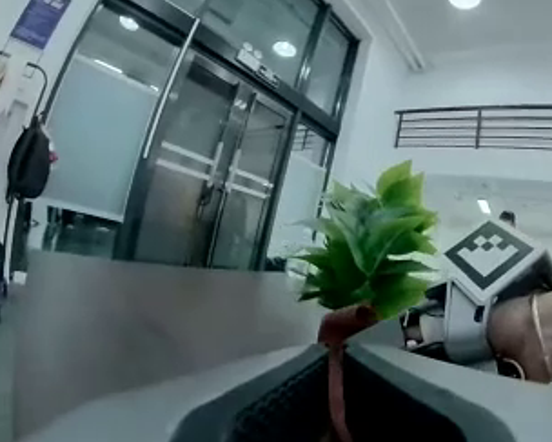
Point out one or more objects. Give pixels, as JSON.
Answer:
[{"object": "plant", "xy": [367, 244]}]

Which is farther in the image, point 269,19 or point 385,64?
point 385,64

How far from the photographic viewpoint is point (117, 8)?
6.757 feet

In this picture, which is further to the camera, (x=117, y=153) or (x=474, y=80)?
(x=474, y=80)

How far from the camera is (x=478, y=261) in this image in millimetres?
173

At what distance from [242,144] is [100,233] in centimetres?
175.0

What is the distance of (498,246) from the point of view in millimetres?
169

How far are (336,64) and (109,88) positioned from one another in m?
3.450

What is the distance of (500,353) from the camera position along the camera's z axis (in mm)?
143

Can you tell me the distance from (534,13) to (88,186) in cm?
645.4

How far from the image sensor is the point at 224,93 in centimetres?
294.2

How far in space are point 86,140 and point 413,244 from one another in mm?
2728

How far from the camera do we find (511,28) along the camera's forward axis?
117.82 inches

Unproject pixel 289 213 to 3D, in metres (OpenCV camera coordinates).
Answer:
(0.186, -0.102, 3.872)

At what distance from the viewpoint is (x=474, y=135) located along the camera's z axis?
3.700 metres

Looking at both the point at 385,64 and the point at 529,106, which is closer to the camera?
the point at 529,106

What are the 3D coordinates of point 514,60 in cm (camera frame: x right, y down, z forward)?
(411.8, -292.3, 326.7)

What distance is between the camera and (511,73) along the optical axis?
130.00 inches
